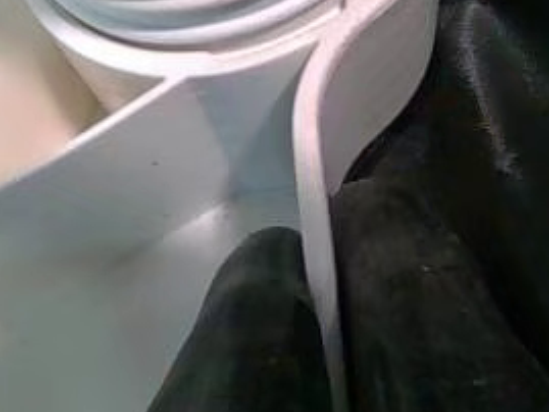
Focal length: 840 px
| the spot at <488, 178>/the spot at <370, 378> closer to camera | the spot at <370, 378> |
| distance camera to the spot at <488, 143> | 11 centimeters |
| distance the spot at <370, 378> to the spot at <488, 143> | 5 centimeters |
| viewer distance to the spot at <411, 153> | 12 centimeters |
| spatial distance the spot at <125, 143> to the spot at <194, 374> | 5 centimeters |
